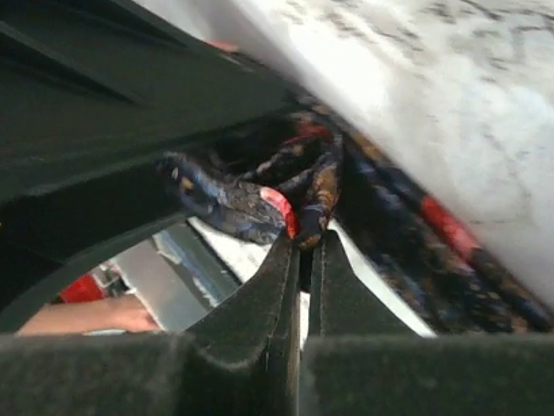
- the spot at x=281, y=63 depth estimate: 15.2 cm
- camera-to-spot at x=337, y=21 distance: 12.2 cm
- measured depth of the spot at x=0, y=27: 12.7 cm
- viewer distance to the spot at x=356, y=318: 8.5 cm
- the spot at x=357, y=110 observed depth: 13.7 cm
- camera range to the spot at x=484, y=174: 11.4 cm
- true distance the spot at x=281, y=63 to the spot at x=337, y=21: 3.3 cm
